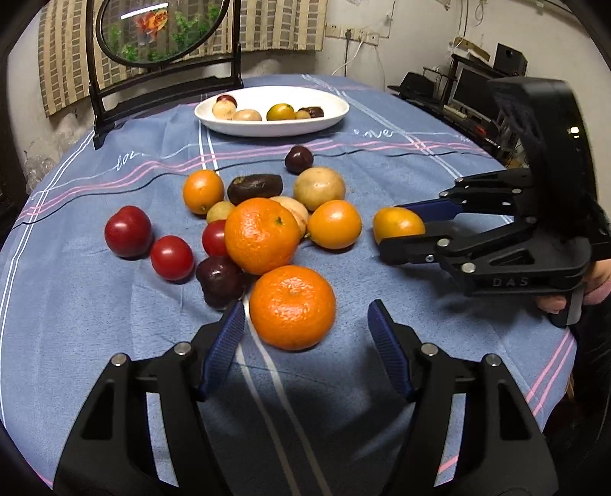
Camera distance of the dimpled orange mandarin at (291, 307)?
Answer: 104 mm
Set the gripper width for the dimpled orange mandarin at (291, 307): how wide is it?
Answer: 43 mm
